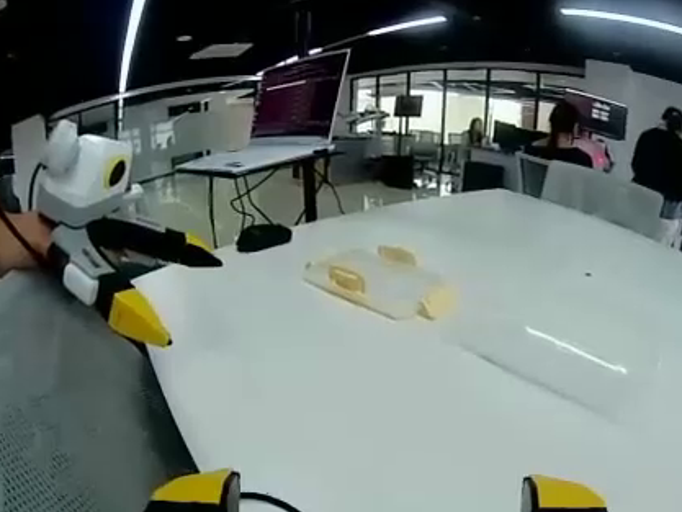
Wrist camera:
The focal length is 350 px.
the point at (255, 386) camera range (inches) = 11
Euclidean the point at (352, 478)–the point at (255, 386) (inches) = 5
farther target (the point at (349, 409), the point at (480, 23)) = point at (480, 23)
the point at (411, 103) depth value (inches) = 181
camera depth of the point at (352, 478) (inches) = 7
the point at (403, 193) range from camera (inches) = 174
